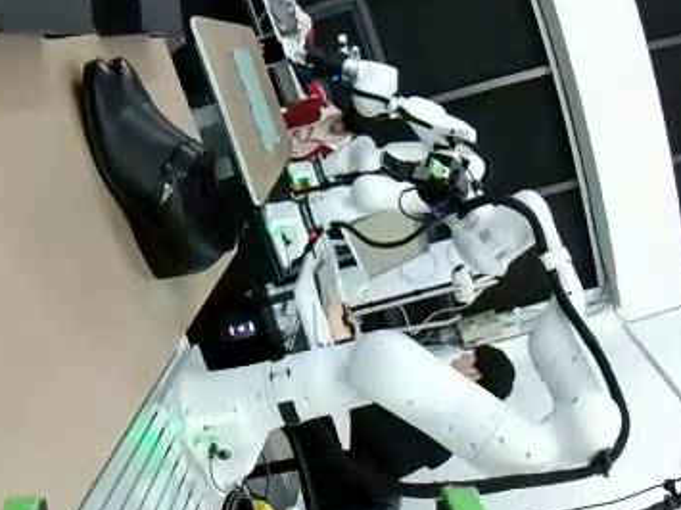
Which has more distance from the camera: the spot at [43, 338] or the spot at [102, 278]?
The spot at [102, 278] lies farther out.
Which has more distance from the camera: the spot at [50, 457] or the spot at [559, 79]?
The spot at [559, 79] lies farther out.
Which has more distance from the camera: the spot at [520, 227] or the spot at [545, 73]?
The spot at [545, 73] lies farther out.
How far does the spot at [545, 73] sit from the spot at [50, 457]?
Around 4051 mm, point to point.
